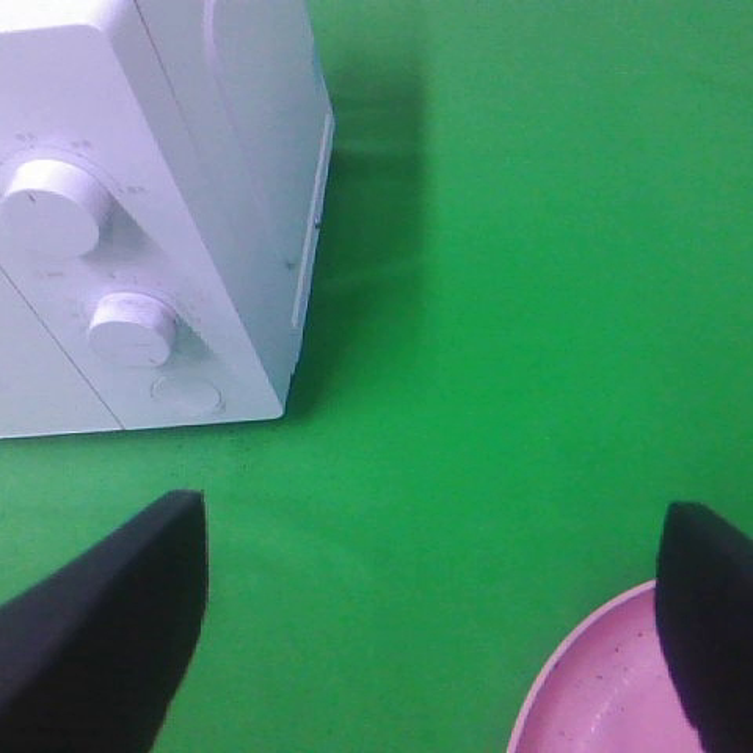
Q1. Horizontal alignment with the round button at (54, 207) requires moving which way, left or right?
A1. left

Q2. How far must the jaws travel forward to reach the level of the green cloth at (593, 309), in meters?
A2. 0.341

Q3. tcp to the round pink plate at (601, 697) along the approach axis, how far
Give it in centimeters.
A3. 15.2

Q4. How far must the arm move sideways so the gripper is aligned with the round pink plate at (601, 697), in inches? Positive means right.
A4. 2.8

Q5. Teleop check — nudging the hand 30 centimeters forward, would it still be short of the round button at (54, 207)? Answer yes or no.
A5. no

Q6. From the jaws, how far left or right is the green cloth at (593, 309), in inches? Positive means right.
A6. 3.9

